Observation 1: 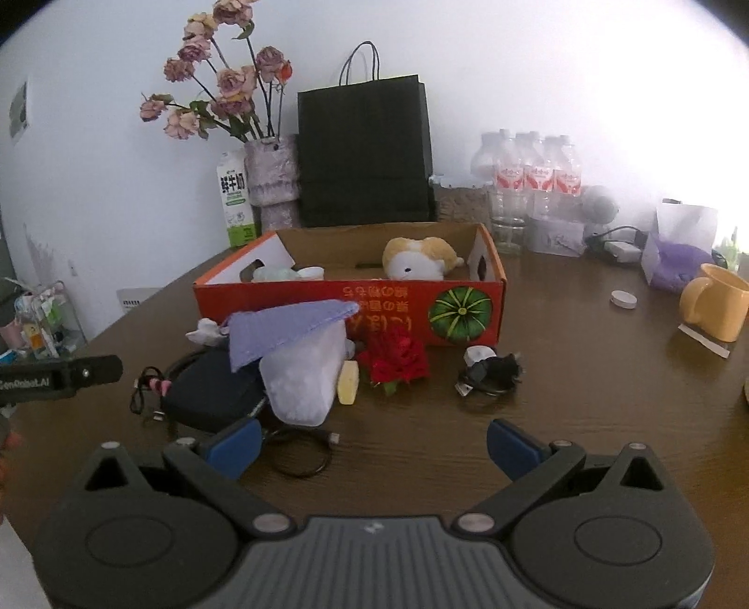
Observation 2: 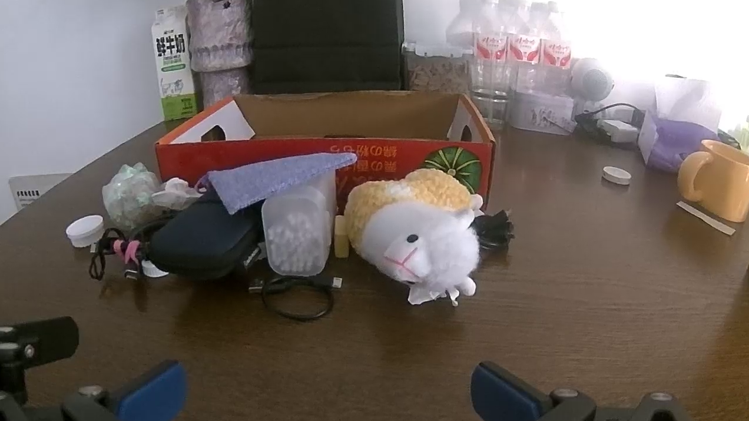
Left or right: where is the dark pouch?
left

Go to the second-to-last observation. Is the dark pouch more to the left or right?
left

